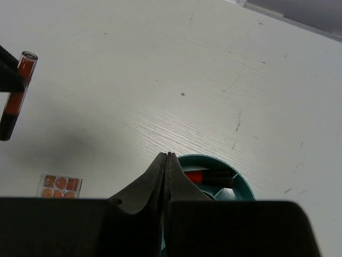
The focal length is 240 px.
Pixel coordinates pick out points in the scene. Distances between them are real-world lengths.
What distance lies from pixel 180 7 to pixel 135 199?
0.483 m

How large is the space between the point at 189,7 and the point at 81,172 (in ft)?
1.237

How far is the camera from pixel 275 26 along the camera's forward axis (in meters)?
0.442

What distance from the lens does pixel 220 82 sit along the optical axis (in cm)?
42.5

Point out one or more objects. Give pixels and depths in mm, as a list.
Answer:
- palette [61,185]: 400 mm
- red-black stick [210,177]: 287 mm

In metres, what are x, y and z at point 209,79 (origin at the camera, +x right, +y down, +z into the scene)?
(0.070, -0.090, 0.429)

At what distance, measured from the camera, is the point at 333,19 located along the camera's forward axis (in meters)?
0.423

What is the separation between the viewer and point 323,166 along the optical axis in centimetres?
36.5

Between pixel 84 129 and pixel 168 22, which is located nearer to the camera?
pixel 84 129

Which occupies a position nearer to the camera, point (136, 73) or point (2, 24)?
point (136, 73)

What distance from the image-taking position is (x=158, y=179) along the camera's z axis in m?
0.101

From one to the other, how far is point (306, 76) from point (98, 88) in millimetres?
377

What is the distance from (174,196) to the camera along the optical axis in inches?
3.19

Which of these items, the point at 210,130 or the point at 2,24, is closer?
the point at 210,130

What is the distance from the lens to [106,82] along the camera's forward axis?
1.477ft

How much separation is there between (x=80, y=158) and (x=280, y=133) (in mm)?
344

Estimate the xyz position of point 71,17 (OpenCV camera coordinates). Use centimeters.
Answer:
(-21.0, -23.5, 50.5)

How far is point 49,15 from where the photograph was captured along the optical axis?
0.513 metres
